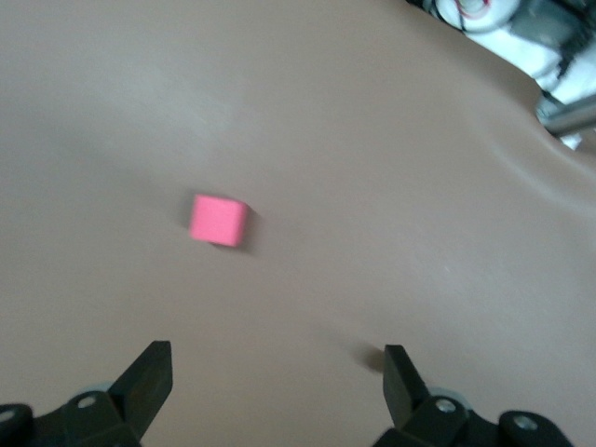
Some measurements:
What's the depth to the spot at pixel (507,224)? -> 54.5 centimeters.
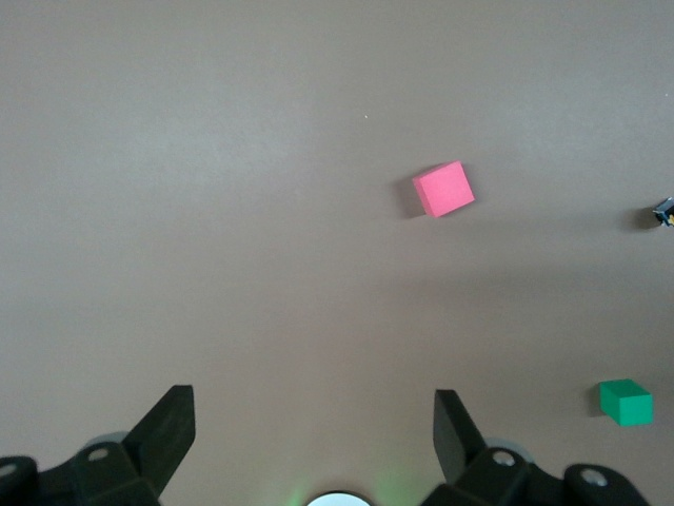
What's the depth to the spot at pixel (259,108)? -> 59.6 centimeters.
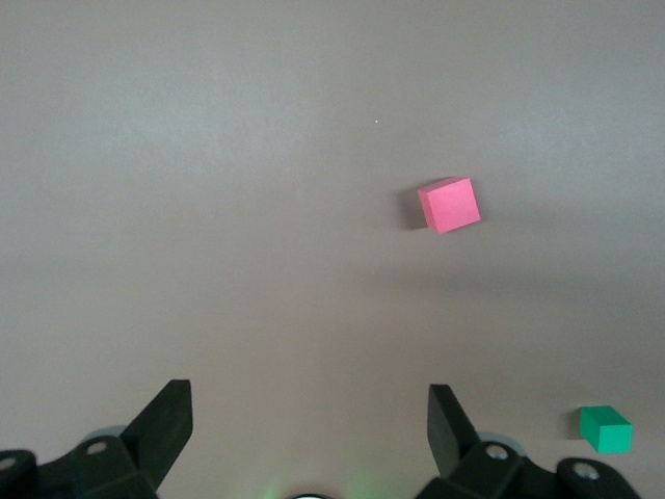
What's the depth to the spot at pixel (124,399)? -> 66.3 centimeters.
